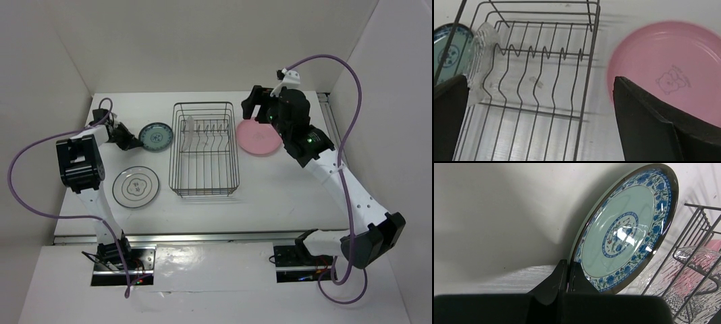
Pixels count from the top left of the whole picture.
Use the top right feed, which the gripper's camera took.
Give me the fingertip distance to the pink plate @ column 682, row 73. 37.8 centimeters.
In the approach direction, what's the distance between the fingertips and the dish rack @ column 592, row 47? 21.1 centimeters.
Do we move right or left to line up with the dish rack @ column 592, row 47? Right.
